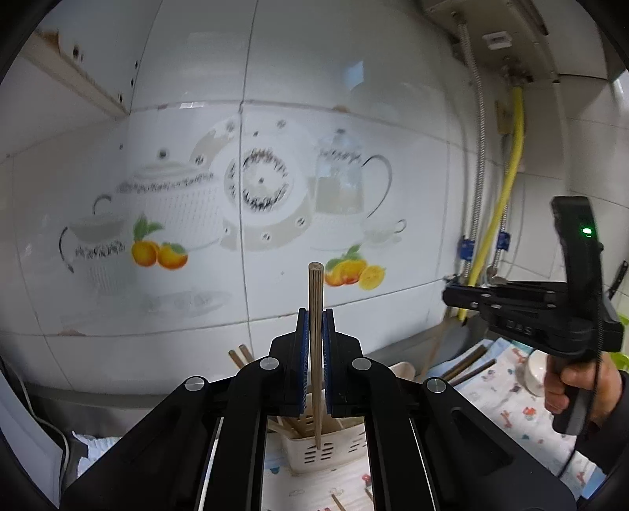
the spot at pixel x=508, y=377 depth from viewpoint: 380 millimeters
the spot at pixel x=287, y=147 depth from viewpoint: 243 millimeters
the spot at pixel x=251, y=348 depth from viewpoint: 292 millimeters
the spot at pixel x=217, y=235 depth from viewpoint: 239 millimeters
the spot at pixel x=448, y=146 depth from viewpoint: 340 millimeters
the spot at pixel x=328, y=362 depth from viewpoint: 82 millimeters
